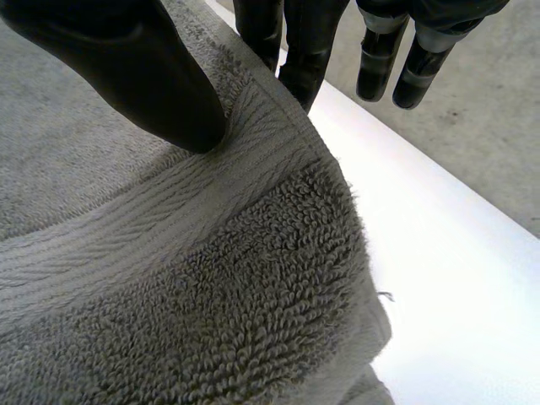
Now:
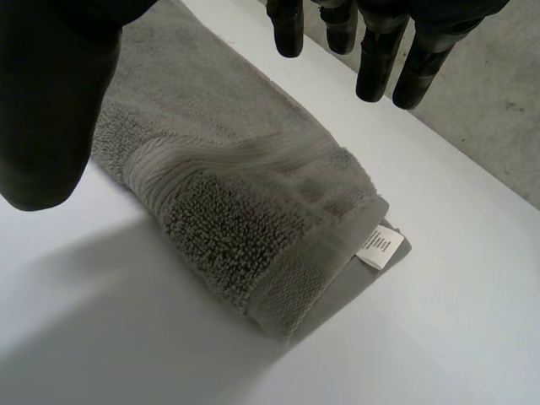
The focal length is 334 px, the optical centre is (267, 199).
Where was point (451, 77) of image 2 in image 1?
[515, 142]
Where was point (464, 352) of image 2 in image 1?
out of view
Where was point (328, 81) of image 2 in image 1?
[354, 144]
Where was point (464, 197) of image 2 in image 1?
[528, 304]
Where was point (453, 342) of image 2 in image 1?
out of view
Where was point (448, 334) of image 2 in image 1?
out of view
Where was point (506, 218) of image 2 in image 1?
out of view
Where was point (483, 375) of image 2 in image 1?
out of view
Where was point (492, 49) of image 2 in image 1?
out of view
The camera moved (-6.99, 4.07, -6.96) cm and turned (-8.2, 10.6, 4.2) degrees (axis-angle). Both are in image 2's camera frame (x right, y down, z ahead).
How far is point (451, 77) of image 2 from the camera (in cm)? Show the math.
Match in image 1: (515, 142)
Lens distortion: small
Without the rotation = (515, 142) rotated by (8.2, -10.6, -4.2) degrees = (431, 85)
Shift in x = 431 - 451 = -20 px
Pixels from centre = 431 - 267 = 164 px
Depth = (focal length · move right - pixels from centre · move ahead) / shift = (334 · (-6.99) - 164 · (-6.96)) / (-20) = (-2334.66 - (-1141.44)) / (-20) = -1193.22 / (-20) = 59.7 cm
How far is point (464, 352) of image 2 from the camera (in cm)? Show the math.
Match in image 1: out of view, so can't triangulate
Depth by eye ≈ 26.2 cm
